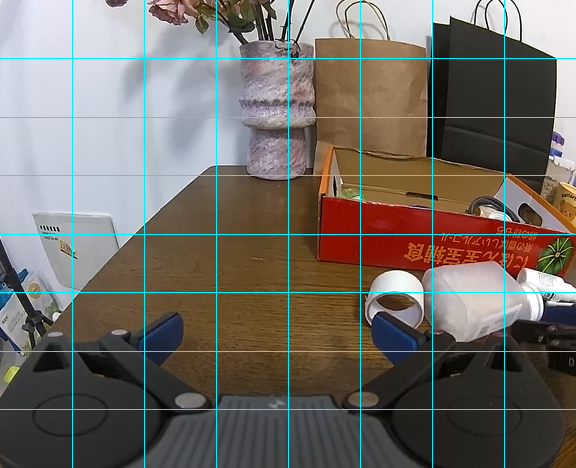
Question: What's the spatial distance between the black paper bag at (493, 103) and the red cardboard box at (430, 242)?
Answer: The distance is about 34.7 cm.

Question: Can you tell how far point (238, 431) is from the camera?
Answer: Point (238, 431) sits about 4.8 cm away.

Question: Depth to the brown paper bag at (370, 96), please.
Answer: It's roughly 46.5 cm from the lens.

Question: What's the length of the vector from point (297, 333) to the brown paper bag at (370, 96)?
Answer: 42.6 cm or so.

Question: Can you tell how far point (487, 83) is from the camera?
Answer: 37.4 cm.

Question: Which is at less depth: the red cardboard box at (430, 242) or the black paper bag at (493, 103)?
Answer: The red cardboard box is the nearer one.

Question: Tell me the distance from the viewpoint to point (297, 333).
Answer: That's 21.6 cm.

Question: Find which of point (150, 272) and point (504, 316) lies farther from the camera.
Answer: Point (150, 272) sits farther back.

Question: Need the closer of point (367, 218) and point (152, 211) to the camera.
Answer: It looks like point (367, 218) is nearer.

